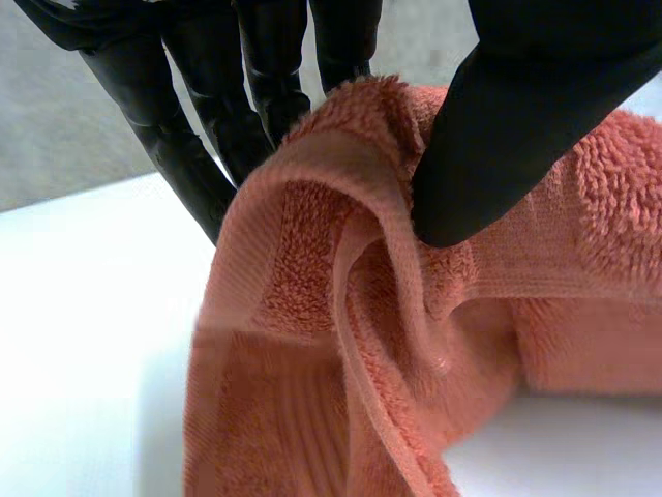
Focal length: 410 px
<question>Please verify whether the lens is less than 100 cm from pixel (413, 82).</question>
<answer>yes</answer>
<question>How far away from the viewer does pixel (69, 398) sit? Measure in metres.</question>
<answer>roughly 0.273 m</answer>
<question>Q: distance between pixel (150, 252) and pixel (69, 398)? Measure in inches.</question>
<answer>roughly 7.0 in</answer>
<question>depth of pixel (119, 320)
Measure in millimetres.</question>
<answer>roughly 336 mm</answer>
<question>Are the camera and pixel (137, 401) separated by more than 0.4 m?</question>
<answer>no</answer>
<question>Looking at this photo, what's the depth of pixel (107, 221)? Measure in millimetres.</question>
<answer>roughly 492 mm</answer>
